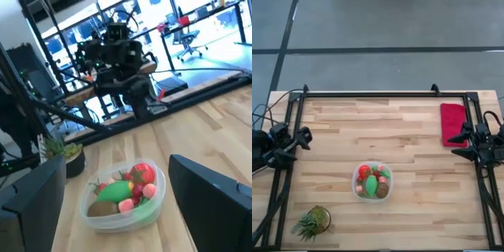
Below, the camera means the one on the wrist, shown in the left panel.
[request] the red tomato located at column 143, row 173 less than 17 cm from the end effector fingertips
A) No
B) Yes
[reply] A
